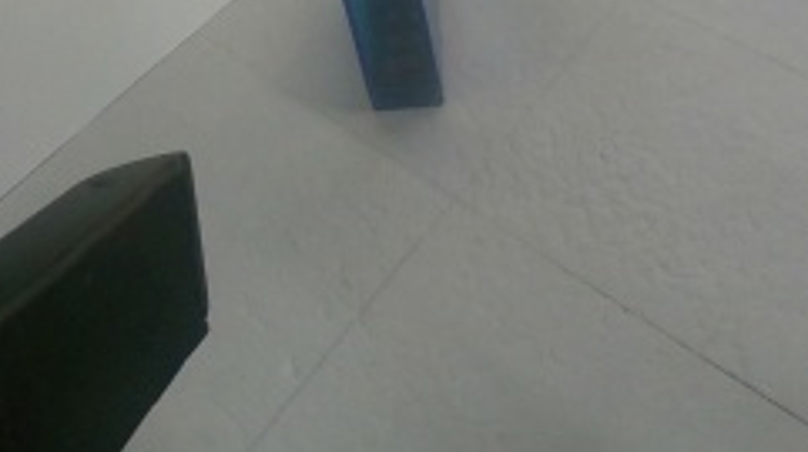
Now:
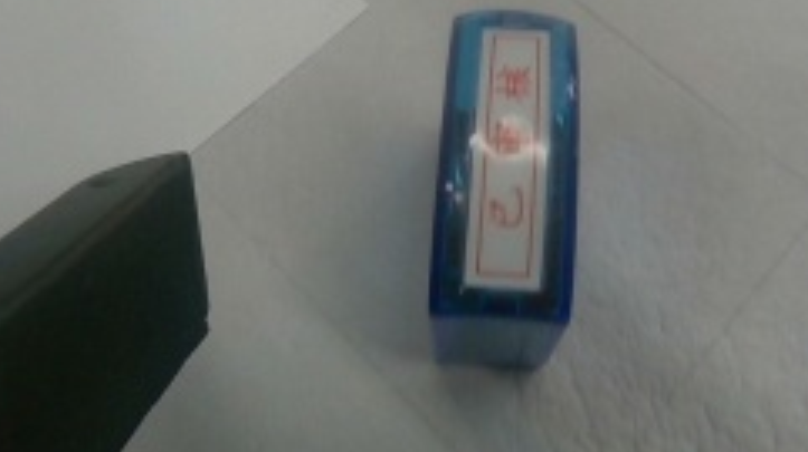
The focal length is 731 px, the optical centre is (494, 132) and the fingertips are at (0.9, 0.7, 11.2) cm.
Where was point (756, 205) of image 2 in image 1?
[579, 0]
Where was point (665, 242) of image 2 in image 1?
[519, 29]
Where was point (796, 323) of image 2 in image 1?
[610, 58]
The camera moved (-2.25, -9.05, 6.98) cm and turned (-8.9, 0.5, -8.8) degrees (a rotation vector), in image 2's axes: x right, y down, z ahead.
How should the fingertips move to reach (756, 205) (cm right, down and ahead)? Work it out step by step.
Match in image 1: (579, 0)
Lens distortion: small
With the camera's turn undone = (579, 0) rotated by (8.9, -0.5, 8.8) degrees = (605, -106)
Disparity in y = -106 - 205 = -311 px
Pixels from centre = -106 - 132 = -238 px
Depth = (focal length × move down - pixels from centre × move ahead) / disparity = (731 × (-9.05) - (-238) × 6.98) / (-311) = (-6615.55 - (-1661.24)) / (-311) = -4954.31 / (-311) = 15.9 cm
Right of the camera = (x - centre x) × depth / focal length = (756 - 494) × 15.9 / 731 = 5.7 cm
Down from the camera = (y - centre y) × depth / focal length = (205 - 132) × 15.9 / 731 = 1.6 cm
Offset = (right, down, depth) - fingertips = (5.7, 1.6, 15.9) - (0.9, 0.7, 11.2) = (4.8, 0.9, 4.7) cm
Is that point where the fingertips would close? no
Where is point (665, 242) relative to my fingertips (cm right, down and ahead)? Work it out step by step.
Match in image 1: (519, 29)
Lens distortion: small
With the camera's turn undone = (519, 29) rotated by (8.9, -0.5, 8.8) degrees = (538, -85)
Disparity in y = -85 - 242 = -327 px
Pixels from centre = -85 - 132 = -217 px
Depth = (focal length × move down - pixels from centre × move ahead) / disparity = (731 × (-9.05) - (-217) × 6.98) / (-327) = (-6615.55 - (-1514.66)) / (-327) = -5100.89 / (-327) = 15.6 cm
Right of the camera = (x - centre x) × depth / focal length = (665 - 494) × 15.6 / 731 = 3.6 cm
Down from the camera = (y - centre y) × depth / focal length = (242 - 132) × 15.6 / 731 = 2.3 cm
Offset = (right, down, depth) - fingertips = (3.6, 2.3, 15.6) - (0.9, 0.7, 11.2) = (2.7, 1.6, 4.4) cm
Is that point where the fingertips would close? no
